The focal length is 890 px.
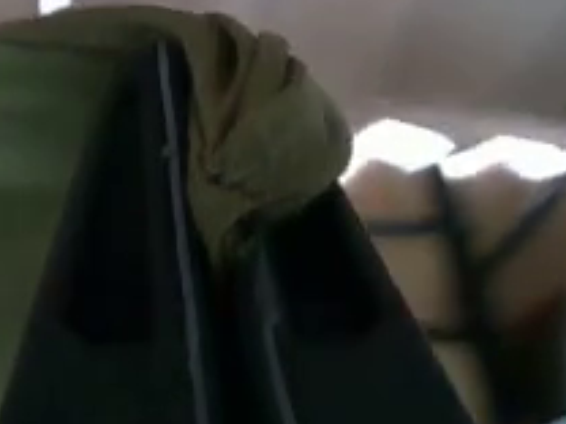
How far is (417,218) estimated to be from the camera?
1.32 meters

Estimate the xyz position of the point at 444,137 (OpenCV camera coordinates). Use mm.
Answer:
(219, -107, 1297)

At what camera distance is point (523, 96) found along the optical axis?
1.24m

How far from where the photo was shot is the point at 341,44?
1.05 m

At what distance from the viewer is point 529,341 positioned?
1253 mm

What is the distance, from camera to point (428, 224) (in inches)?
51.79

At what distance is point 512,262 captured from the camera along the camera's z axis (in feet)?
4.26

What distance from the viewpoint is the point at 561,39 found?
1.13 m

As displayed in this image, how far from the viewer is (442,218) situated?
1.32 m

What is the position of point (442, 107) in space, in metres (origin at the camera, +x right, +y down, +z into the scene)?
(0.204, -0.140, 1.222)

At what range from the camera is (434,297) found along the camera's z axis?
127.0cm
